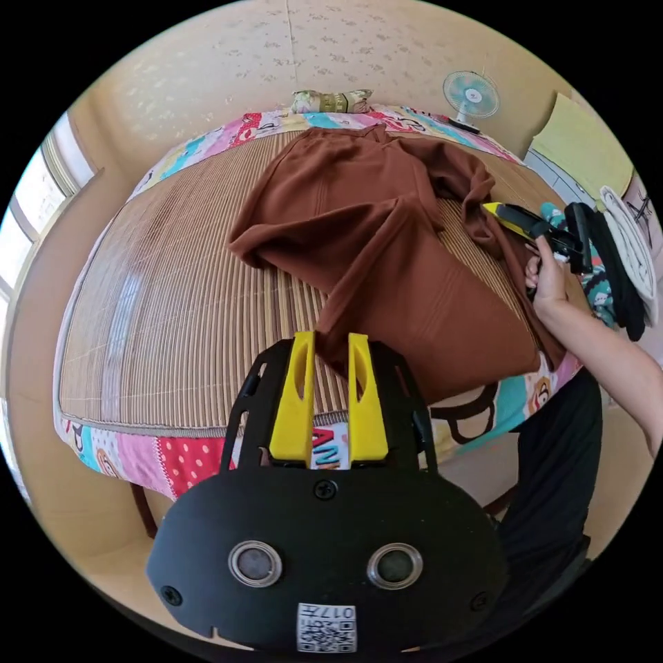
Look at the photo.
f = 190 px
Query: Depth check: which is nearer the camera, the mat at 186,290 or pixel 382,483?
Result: Pixel 382,483
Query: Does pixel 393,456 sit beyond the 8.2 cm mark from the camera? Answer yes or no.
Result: No
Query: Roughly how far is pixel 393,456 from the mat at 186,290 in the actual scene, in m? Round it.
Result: Roughly 0.28 m
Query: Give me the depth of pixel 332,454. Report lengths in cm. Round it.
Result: Roughly 15 cm
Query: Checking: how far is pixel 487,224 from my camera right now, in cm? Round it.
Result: Roughly 20 cm
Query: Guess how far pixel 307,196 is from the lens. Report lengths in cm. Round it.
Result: Roughly 26 cm
